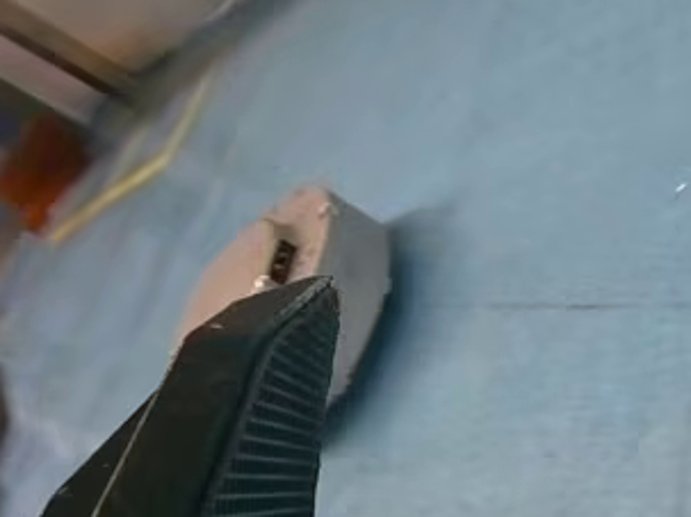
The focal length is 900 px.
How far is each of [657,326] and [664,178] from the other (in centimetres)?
4.4

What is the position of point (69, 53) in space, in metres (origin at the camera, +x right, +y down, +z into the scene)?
(-0.284, -0.215, 0.980)

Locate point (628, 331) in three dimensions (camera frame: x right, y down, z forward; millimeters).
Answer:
(68, 18, 211)

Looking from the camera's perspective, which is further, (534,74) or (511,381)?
(534,74)

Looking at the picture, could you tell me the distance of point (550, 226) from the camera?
261 mm

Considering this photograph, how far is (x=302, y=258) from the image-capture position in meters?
0.301

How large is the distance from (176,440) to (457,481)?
0.183 m

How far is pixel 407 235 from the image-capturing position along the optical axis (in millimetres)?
340

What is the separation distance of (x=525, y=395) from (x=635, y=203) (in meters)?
0.058

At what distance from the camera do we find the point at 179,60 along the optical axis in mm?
927

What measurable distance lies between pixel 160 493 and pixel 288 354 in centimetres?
2.0

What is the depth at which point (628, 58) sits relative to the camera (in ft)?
0.873

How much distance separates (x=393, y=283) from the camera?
0.332m

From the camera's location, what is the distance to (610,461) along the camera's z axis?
0.199 meters

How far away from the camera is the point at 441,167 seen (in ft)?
1.128

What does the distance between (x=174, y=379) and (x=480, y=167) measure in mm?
248

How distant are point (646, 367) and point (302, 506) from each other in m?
0.133

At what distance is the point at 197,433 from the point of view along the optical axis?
0.073 meters

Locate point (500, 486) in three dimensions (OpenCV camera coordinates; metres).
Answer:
(0.040, 0.058, 0.229)
